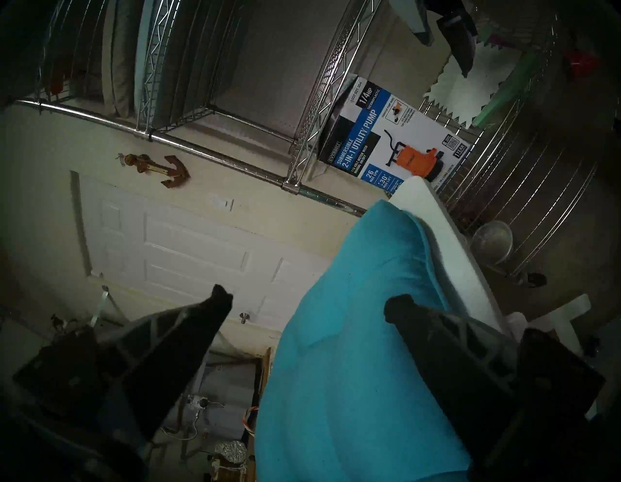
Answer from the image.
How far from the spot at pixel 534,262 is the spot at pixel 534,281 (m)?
The distance from the spot at pixel 534,281 to the spot at pixel 534,262 is 0.083 meters.
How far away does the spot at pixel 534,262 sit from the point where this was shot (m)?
The spot at pixel 534,262 appears at a camera distance of 0.751 meters.
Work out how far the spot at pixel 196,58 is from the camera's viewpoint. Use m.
From where the picture was taken, the spot at pixel 196,58 is about 0.570 meters away.
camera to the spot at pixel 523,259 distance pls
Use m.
Looking through the camera, the spot at pixel 523,259 is about 0.700 meters away.
